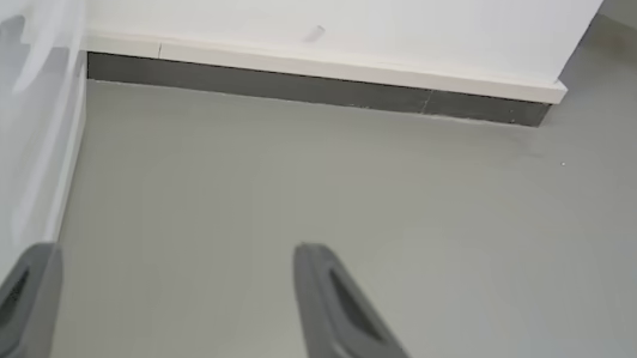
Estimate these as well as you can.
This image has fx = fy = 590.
Report the point-to-point distance between the point at (331, 284) and the point at (24, 145).
(1) 7.8 inches
(2) 13.8 inches
(3) 4.4 inches
2

Report the point-to-point distance between the point at (503, 211) and the point at (515, 143).
(1) 1.2 inches
(2) 6.8 inches
(3) 3.8 inches
(4) 2.2 inches
2

Report the point-to-point distance between the point at (218, 91) and the point at (187, 198).
(1) 2.2 inches
(2) 20.2 inches
(3) 4.6 inches
(4) 9.6 inches
4

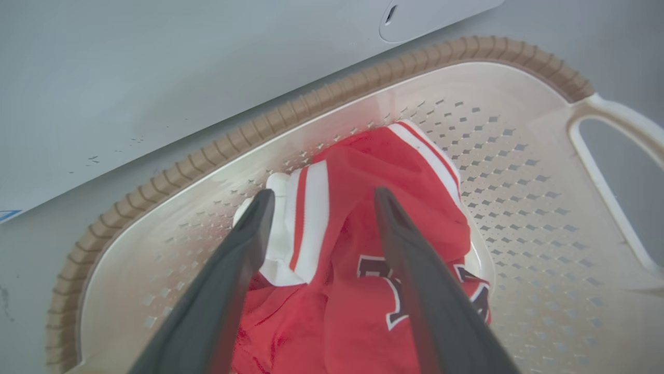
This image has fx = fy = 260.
Report the point-to-point distance between the point at (46, 92) and the point at (319, 145).
(1) 1.6 inches
(2) 6.1 inches
(3) 0.8 inches
(4) 3.1 inches
2

Report the point-to-point distance between the point at (148, 320) and the point at (183, 196).
(1) 3.1 inches
(2) 1.4 inches
(3) 0.7 inches
(4) 0.3 inches
1

Report the point-to-point distance between the point at (517, 67) and the point at (531, 281).
(1) 11.0 inches
(2) 22.2 inches
(3) 15.6 inches
(4) 7.7 inches
4

